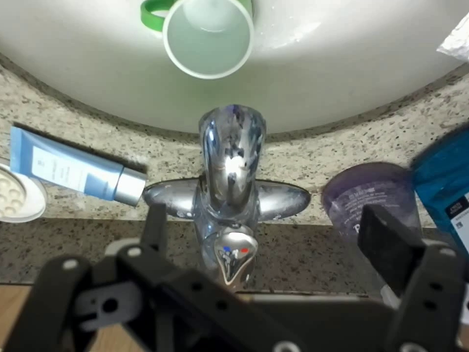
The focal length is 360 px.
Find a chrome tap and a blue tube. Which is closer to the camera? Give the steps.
Chrome tap: at (227, 201), depth ≈ 24.0 cm
Blue tube: at (43, 159), depth ≈ 30.8 cm
Compare the depths: 24.0 < 30.8
Closer: chrome tap
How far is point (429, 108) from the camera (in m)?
0.27
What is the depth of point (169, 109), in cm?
32.8
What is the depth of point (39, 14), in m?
0.31
